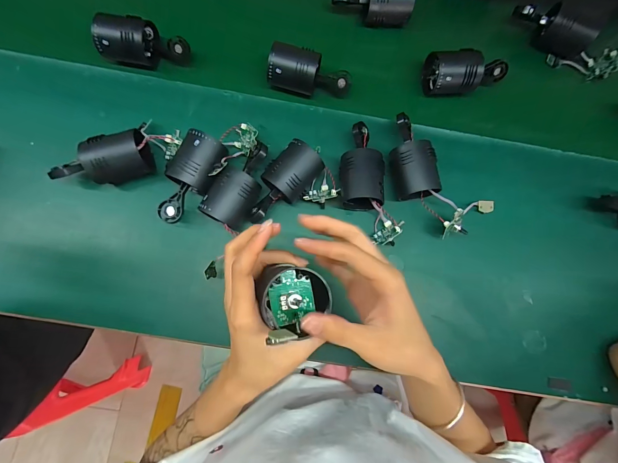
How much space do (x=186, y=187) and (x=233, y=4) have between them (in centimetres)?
50.7

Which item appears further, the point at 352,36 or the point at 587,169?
the point at 352,36

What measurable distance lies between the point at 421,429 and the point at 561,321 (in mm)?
400

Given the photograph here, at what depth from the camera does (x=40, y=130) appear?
0.41 m

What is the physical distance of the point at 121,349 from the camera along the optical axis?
1.06 metres

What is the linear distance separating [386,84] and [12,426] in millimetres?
998

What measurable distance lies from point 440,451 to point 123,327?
377 millimetres

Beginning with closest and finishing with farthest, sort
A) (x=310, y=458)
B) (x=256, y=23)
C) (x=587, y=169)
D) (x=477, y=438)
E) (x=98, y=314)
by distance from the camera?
(x=310, y=458), (x=477, y=438), (x=98, y=314), (x=587, y=169), (x=256, y=23)

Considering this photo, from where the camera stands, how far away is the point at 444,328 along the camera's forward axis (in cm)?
39.5

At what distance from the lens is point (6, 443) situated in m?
1.01

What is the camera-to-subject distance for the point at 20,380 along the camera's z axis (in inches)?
20.64

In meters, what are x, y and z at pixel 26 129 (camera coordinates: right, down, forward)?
(-0.385, -0.139, 0.412)

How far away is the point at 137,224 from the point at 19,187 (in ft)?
0.51

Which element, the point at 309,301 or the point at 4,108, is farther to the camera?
the point at 4,108

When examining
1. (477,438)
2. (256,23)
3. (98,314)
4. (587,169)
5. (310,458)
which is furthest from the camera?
(256,23)

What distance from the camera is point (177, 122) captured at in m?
0.43

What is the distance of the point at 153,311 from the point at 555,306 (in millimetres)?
627

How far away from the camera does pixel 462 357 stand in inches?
15.53

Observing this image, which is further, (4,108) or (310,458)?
(4,108)

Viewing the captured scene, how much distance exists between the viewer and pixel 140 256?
0.40 m

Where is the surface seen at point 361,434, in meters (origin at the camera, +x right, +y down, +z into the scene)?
(0.046, 0.176, 0.261)

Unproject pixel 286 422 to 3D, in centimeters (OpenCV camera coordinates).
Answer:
(-2.2, 18.3, 28.9)

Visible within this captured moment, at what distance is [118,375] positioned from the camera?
2.886 ft
